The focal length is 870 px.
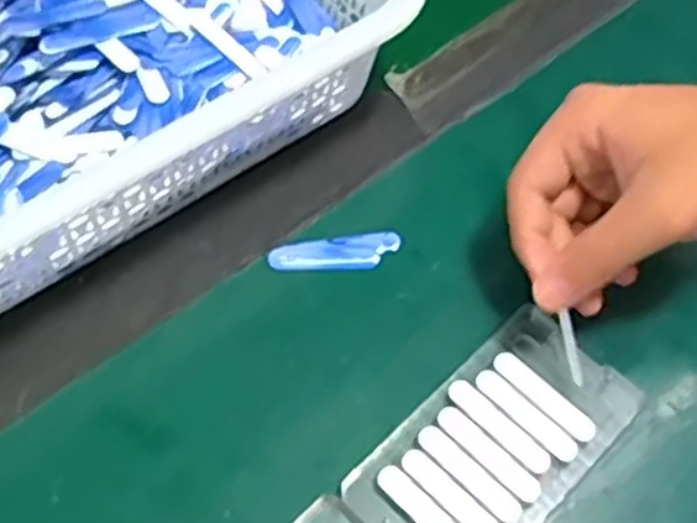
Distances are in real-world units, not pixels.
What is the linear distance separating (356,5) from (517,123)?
10.4cm

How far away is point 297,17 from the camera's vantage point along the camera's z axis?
18.69 inches

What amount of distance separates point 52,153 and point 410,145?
175 millimetres

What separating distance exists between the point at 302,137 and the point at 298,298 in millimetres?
90

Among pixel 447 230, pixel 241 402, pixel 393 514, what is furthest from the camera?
pixel 447 230

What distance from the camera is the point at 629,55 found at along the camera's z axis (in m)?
0.508

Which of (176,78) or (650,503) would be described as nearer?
(650,503)

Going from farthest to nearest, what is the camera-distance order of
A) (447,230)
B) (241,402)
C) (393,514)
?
1. (447,230)
2. (241,402)
3. (393,514)

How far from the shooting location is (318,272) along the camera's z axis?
409mm

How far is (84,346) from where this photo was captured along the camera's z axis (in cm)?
38.8

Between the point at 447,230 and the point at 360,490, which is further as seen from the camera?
the point at 447,230

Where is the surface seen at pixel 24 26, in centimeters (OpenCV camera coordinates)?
(-16.0, -11.6, 44.3)

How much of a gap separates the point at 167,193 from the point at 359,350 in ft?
0.369

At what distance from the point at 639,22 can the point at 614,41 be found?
27 millimetres

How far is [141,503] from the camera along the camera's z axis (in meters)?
0.353

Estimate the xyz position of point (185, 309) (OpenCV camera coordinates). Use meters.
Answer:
(-0.073, 0.022, 0.398)

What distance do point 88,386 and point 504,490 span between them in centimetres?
18.1

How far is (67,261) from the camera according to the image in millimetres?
390

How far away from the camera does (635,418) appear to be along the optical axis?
0.369 m

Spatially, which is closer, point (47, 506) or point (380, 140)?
point (47, 506)

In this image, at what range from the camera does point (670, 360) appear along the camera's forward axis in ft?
1.241

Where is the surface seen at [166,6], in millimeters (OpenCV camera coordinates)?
(-93, -130, 454)

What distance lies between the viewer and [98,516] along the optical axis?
0.349 metres
